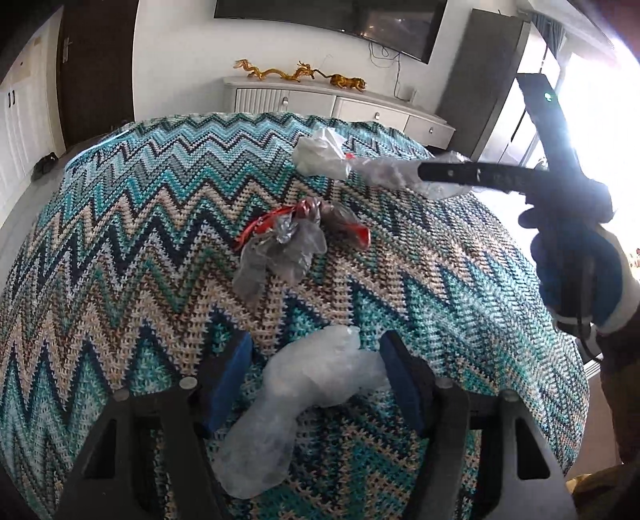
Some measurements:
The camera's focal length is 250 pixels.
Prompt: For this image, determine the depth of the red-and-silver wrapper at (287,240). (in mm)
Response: 142 millimeters.

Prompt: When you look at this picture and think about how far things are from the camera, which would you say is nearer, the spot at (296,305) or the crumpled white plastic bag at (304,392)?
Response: The crumpled white plastic bag at (304,392).

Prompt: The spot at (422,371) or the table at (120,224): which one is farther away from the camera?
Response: The table at (120,224).

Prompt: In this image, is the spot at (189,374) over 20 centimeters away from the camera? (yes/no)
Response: No.

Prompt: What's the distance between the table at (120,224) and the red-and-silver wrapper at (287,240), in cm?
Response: 14.2 centimeters.

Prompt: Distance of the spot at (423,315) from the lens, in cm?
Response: 15.3 centimeters.

